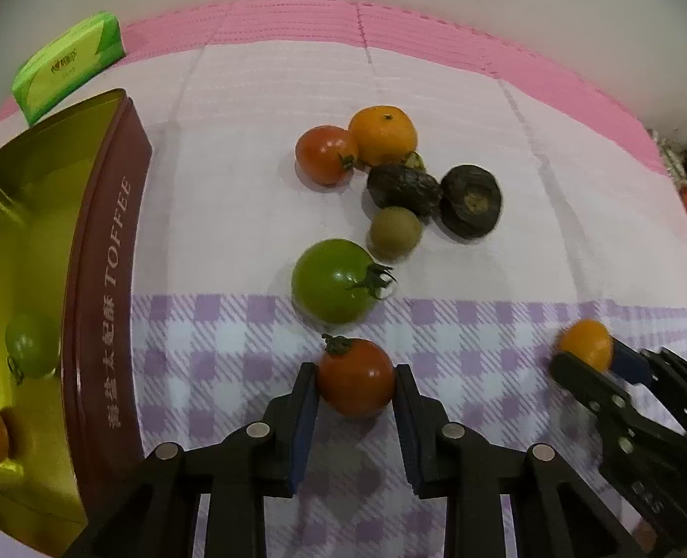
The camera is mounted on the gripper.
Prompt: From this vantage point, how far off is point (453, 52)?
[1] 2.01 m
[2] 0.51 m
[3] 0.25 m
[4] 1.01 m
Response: 3

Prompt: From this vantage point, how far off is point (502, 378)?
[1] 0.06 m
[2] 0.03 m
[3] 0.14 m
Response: 3

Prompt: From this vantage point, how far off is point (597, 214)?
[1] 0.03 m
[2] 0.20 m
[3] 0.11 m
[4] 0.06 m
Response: 2

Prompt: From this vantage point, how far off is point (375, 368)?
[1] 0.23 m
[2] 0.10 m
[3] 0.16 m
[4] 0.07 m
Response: 2

